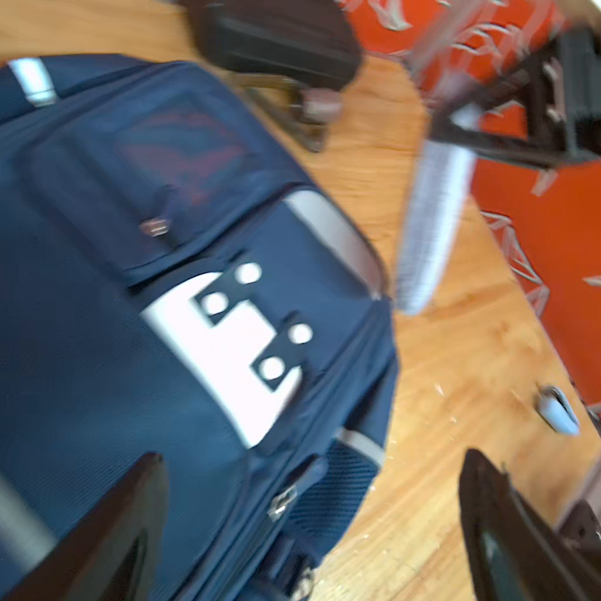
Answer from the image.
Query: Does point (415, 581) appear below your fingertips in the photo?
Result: Yes.
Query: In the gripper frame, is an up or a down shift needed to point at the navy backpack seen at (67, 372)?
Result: Down.
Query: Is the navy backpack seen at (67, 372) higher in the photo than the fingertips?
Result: Yes.
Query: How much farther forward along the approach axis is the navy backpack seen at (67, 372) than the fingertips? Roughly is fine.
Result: 4 inches.
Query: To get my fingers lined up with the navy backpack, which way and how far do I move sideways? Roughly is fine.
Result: 5 inches to the left.
